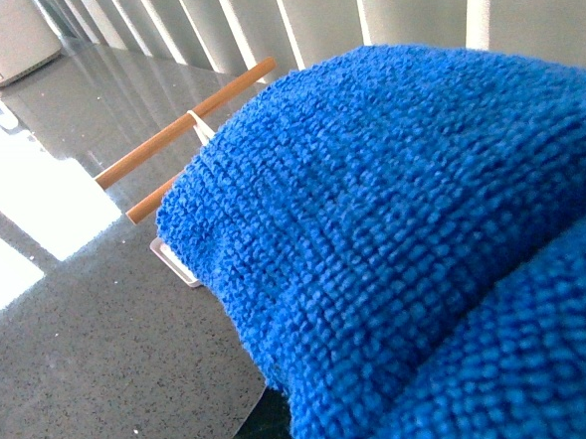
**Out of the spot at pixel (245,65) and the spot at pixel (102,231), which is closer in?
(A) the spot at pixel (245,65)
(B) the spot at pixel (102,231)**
(B) the spot at pixel (102,231)

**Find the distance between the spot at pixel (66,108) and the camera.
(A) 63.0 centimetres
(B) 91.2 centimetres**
(B) 91.2 centimetres

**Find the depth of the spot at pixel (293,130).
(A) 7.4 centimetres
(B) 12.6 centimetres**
(A) 7.4 centimetres

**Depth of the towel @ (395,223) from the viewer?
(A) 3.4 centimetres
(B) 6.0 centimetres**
(B) 6.0 centimetres

